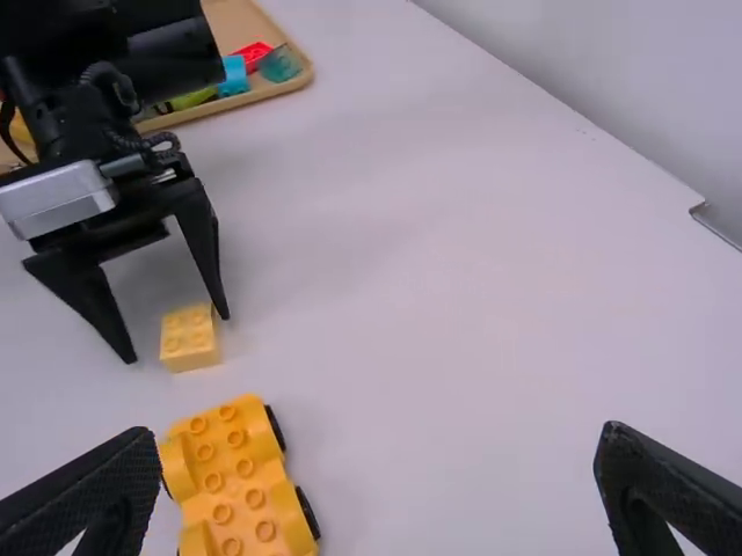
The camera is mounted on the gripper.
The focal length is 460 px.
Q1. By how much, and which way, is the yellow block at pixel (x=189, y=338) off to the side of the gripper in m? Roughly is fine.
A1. Roughly 0.11 m left for the yellow block at pixel (x=189, y=338).

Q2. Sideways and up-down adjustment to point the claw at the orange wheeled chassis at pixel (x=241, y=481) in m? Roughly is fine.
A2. Shift it 0.07 m left and 0.11 m down.

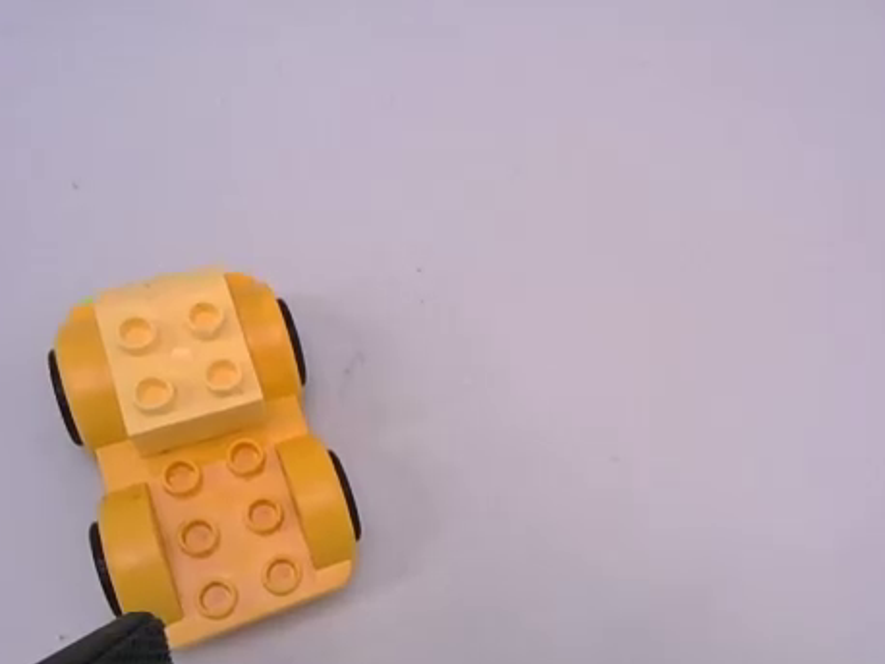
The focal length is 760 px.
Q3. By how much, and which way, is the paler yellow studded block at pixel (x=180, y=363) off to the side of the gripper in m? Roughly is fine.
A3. Roughly 0.08 m left for the paler yellow studded block at pixel (x=180, y=363).

